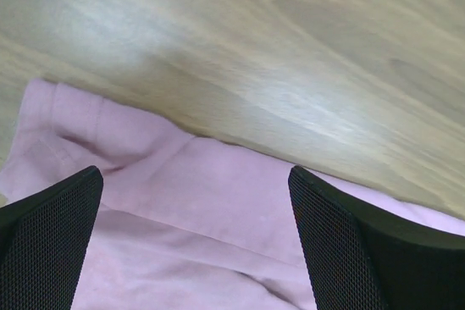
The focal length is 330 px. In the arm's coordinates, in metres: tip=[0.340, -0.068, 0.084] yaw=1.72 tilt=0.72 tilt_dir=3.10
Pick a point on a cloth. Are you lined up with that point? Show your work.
Cloth: at (194, 251)
Where the gripper would land, going straight down: (179, 142)
Gap right in the picture ~ 0.009 m
Gap up in the picture ~ -0.080 m
Picture right, in the arm's axes = (cos(yaw), sin(yaw)) = (cos(1.72), sin(1.72)) = (-0.149, 0.989)
Picture up, in the arm's axes = (-sin(yaw), cos(yaw)) = (-0.989, -0.149)
Move = gap right * picture right + gap up * picture up = 0.009 * (-0.149, 0.989) + (-0.080) * (-0.989, -0.149) = (0.078, 0.021) m
Target = tip + move = (0.340, -0.068) + (0.078, 0.021) = (0.418, -0.047) m
Distance to move = sqrt(0.078**2 + 0.021**2) = 0.081 m
Lined up (within 0.02 m)? 0.081 >= 0.02, so no
